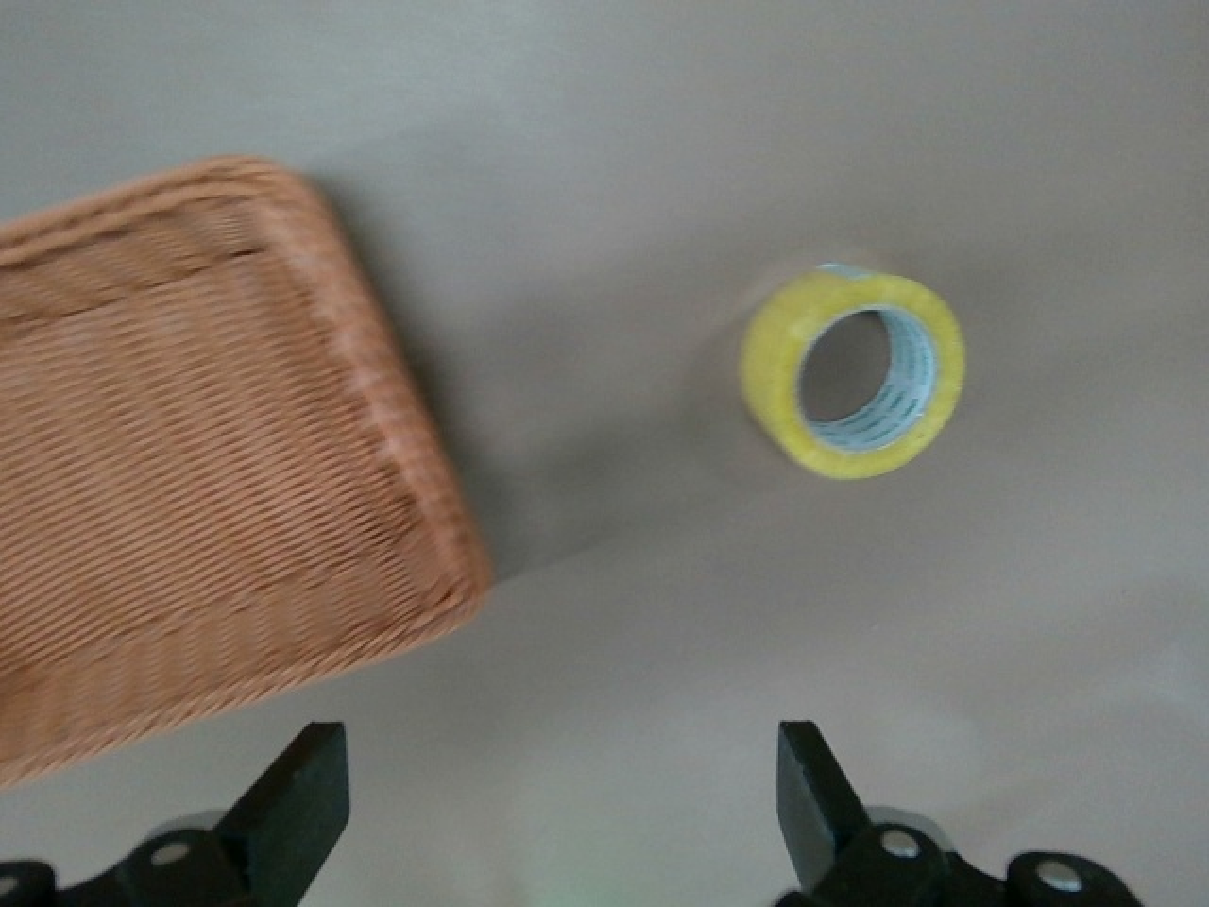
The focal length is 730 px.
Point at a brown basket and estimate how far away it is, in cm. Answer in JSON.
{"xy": [237, 528], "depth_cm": 39.7}
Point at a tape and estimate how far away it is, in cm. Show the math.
Position in the image: (871, 443)
Endpoints: (778, 290), (930, 443)
Apparent span = sqrt((930 - 778)^2 + (443 - 290)^2) = 216 px
Physical span: about 12.1 cm
Depth = focal length * physical span / apparent span = 730 * 12.1 / 216 = 40.9 cm
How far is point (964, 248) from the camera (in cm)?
40.6
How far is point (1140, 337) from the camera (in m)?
0.44
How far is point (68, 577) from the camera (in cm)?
39.4
